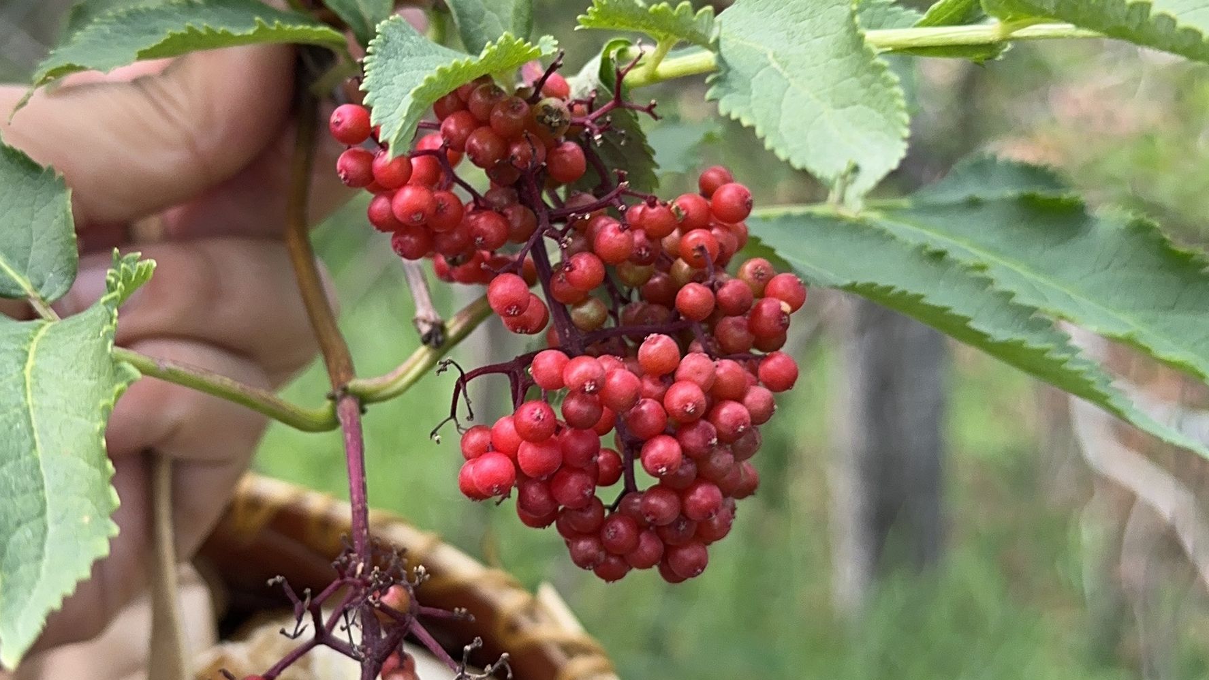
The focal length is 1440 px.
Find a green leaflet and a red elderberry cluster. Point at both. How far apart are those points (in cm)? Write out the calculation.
Green leaflet: at (18, 436), depth: about 16.0 cm
Red elderberry cluster: at (600, 320), depth: about 19.0 cm
Offset across the image: about 6.7 cm
Depth offset = 19.0 - 16.0 = 3.0 cm
Total distance = sqrt(offset across the image^2 + depth offset^2) = sqrt(6.7^2 + 3.0^2) = 7.3 cm
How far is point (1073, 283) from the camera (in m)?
0.21
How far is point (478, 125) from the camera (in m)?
0.18
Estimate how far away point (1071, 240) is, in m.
0.22
